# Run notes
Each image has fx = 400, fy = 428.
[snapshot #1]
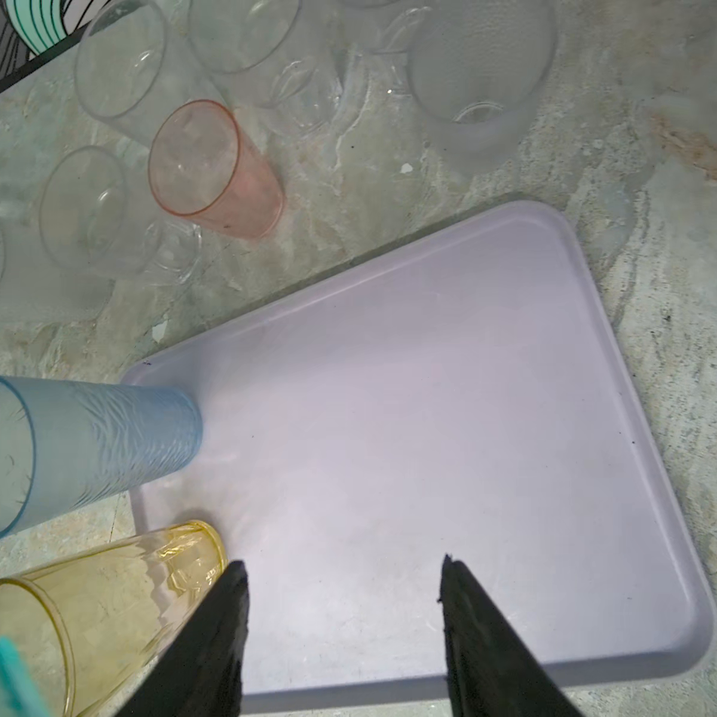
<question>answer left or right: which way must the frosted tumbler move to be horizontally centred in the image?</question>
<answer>right</answer>
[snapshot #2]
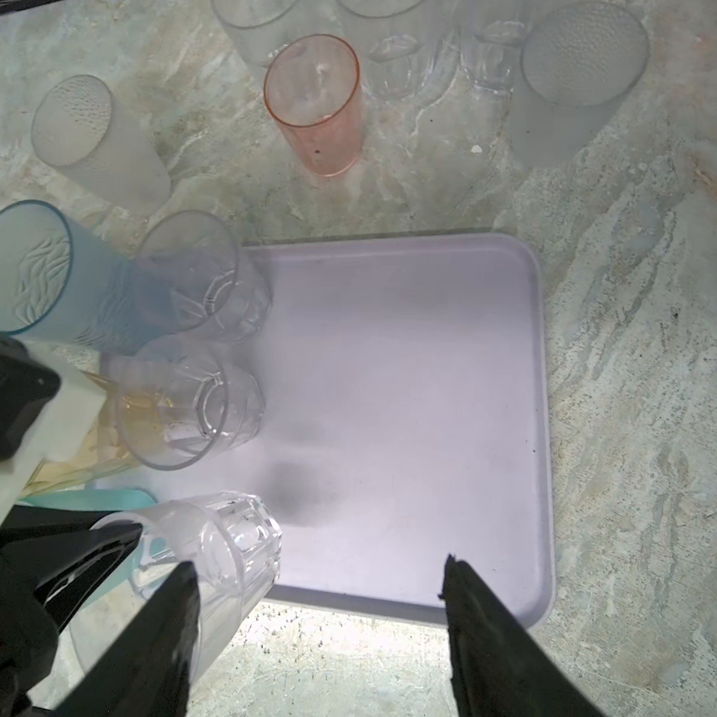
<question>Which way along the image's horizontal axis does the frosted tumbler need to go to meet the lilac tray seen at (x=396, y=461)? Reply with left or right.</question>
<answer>right</answer>
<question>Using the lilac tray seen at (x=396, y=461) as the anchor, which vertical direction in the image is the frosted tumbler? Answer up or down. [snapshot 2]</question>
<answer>up</answer>
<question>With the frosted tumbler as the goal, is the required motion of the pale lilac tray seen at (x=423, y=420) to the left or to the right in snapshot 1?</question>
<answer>left</answer>
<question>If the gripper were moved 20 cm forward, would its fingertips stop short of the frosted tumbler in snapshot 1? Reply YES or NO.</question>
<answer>NO</answer>
